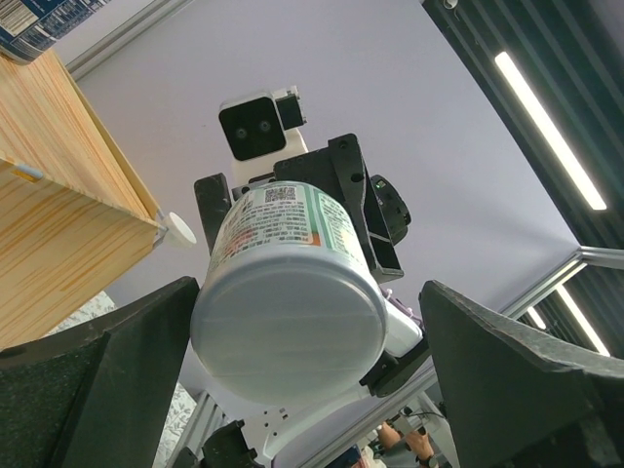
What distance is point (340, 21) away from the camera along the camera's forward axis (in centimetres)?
84.8

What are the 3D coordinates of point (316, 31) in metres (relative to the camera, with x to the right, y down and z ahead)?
(0.004, -0.467, 0.848)

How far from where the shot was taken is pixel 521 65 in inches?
93.47

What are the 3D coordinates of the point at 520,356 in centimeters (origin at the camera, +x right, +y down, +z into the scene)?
(4.2, 2.4, 7.6)

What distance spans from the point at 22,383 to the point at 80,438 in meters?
0.023

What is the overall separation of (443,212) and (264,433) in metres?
0.615

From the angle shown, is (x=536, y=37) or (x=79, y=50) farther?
(x=536, y=37)

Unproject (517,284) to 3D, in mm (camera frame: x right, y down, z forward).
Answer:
(495, 111, 919)

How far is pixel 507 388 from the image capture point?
81 millimetres

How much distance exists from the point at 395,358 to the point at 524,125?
2.726 m

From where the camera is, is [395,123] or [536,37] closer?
[395,123]

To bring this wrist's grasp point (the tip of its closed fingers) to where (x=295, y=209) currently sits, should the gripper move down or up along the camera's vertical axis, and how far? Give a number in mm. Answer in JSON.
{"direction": "up", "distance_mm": 30}

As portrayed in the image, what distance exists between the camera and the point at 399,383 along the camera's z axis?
57.6cm

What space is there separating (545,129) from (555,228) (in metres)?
1.884

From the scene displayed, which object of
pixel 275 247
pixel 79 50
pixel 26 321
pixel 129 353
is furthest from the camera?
pixel 79 50

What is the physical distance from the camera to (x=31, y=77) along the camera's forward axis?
13.16 inches

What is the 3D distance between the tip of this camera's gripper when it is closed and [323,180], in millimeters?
117

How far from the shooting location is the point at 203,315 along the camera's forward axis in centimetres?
11.9

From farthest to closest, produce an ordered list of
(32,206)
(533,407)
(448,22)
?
(448,22) → (32,206) → (533,407)

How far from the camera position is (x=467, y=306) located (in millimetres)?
110

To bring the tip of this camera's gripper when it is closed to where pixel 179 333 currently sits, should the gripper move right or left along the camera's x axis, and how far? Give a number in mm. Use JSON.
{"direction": "left", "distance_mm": 44}

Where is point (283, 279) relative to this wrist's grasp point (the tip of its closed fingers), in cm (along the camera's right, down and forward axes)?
(-0.6, -0.6, -3.5)

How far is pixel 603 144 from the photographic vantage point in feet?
7.334

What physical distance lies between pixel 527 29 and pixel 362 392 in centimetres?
250.0

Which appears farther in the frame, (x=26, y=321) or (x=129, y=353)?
(x=26, y=321)

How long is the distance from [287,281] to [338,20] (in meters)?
0.893

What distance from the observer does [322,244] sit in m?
0.123
